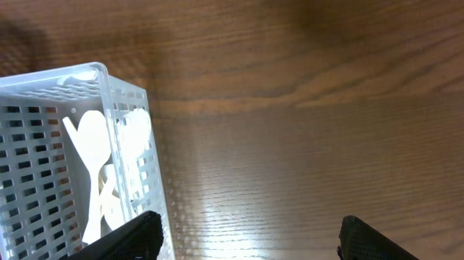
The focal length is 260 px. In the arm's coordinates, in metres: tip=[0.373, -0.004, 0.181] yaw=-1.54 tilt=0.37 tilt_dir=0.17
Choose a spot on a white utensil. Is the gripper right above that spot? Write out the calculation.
White utensil: pixel (90, 138)
Where the gripper would land: (259, 161)
Error right in the image ≈ -0.183 m
Error up in the image ≈ 0.025 m
Image right, in the arm's axes = (cos(yaw), sin(yaw)) = (cos(-1.54), sin(-1.54)) = (0.031, -1.000)
Image up, in the arm's axes = (-sin(yaw), cos(yaw)) = (1.000, 0.031)
Move = error right · image right + error up · image up = -0.183 · (0.031, -1.000) + 0.025 · (1.000, 0.031) = (0.019, 0.184) m
Target = tip + move = (0.373, -0.004) + (0.019, 0.184) = (0.392, 0.180) m
Distance to move = √(0.019² + 0.184²) = 0.185 m
Lined up (within 0.02 m)? 0.185 ≥ 0.02, so no
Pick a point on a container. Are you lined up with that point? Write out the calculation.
Container: pixel (53, 94)
Where the gripper would land: (259, 161)
Error right in the image ≈ -0.202 m
Error up in the image ≈ 0.069 m
Image right, in the arm's axes = (cos(yaw), sin(yaw)) = (cos(-1.54), sin(-1.54)) = (0.031, -1.000)
Image up, in the arm's axes = (-sin(yaw), cos(yaw)) = (1.000, 0.031)
Move = error right · image right + error up · image up = -0.202 · (0.031, -1.000) + 0.069 · (1.000, 0.031) = (0.063, 0.204) m
Target = tip + move = (0.373, -0.004) + (0.063, 0.204) = (0.436, 0.200) m
Distance to move = √(0.063² + 0.204²) = 0.214 m
Lined up (within 0.02 m)? 0.214 ≥ 0.02, so no
